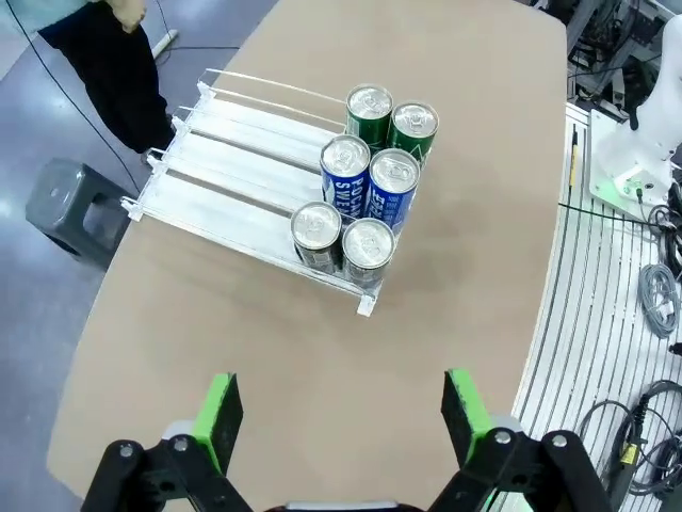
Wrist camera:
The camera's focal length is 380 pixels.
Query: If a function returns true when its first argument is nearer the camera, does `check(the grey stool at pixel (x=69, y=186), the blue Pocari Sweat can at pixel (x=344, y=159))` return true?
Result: no
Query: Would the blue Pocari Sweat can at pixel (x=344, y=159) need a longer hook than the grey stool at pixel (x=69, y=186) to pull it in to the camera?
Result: no
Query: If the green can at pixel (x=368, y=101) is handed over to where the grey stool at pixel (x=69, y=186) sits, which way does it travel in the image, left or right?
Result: left
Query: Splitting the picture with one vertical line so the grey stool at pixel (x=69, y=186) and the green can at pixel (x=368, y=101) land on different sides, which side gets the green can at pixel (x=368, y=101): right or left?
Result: right
